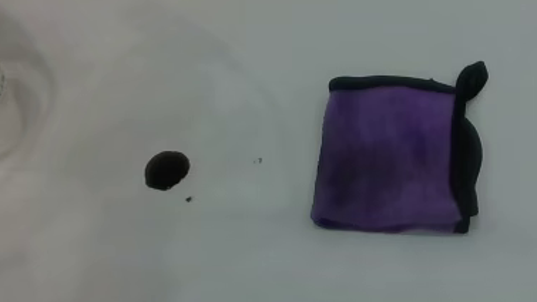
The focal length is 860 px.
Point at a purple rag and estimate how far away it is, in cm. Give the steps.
Position in the image: (400, 151)
Edge pixels: (322, 139), (481, 151)
Size in pixels = √((481 − 322)² + (151 − 139)²) = 159 px
True size ≈ 11.0 cm
Depth = focal length × true size / size in pixels = 860 × 11.0 / 159 = 59.5 cm
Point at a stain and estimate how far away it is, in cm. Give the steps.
Position in the image: (170, 165)
Edge pixels: (146, 170), (188, 170)
Size in pixels = 188 − 146 = 42 px
True size ≈ 3.0 cm
Depth = focal length × true size / size in pixels = 860 × 3.0 / 42 = 61.4 cm
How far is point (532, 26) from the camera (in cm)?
65.3
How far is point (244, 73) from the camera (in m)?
0.652
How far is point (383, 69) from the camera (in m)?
0.642
